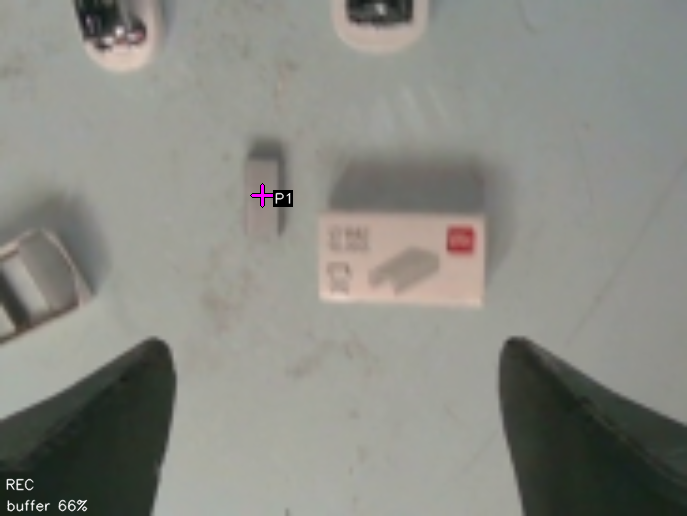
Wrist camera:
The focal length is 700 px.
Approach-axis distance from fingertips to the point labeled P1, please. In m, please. 0.091
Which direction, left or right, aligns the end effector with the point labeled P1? left
